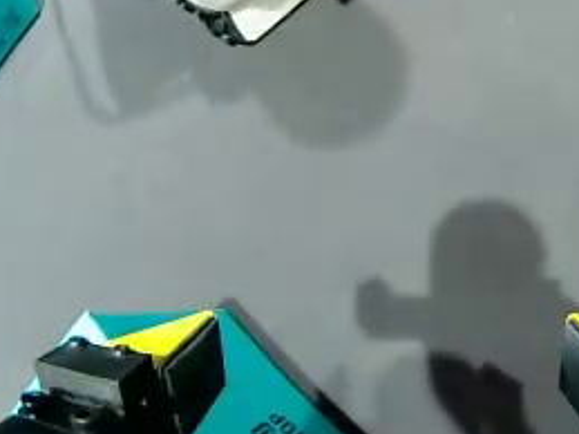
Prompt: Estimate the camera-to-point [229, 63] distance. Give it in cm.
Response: Looks like 36.0 centimeters.

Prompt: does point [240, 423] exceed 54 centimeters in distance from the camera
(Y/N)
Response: N

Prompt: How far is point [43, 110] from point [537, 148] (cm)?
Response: 44.6 centimeters

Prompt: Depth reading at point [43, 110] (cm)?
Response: 42.7 centimeters.

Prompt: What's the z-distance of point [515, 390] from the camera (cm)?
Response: 26.2 centimeters.

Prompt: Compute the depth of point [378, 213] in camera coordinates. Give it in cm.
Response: It's about 30.5 centimeters away.

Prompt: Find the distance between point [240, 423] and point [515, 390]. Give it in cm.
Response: Best guess: 16.9 centimeters.

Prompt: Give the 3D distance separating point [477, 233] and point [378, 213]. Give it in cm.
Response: Straight line: 6.5 centimeters.

